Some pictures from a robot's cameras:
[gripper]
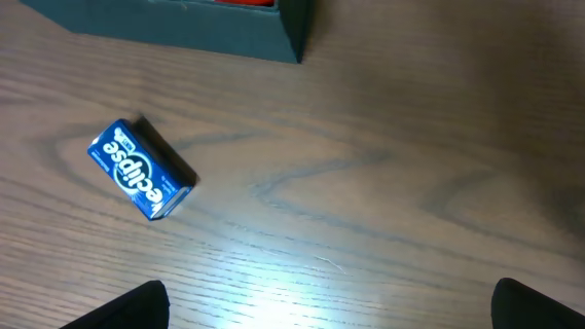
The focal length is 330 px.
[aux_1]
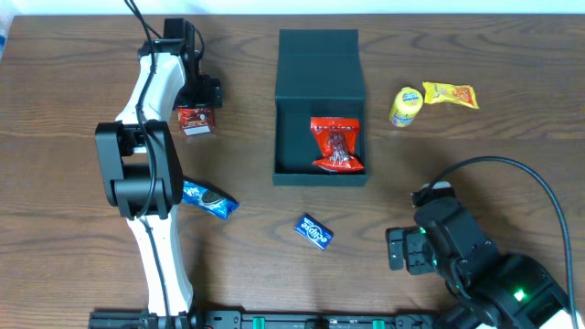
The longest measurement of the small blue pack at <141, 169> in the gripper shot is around 79 millimetres.
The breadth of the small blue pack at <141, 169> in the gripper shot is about 38 millimetres.
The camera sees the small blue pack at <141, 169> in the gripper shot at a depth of 252 millimetres.
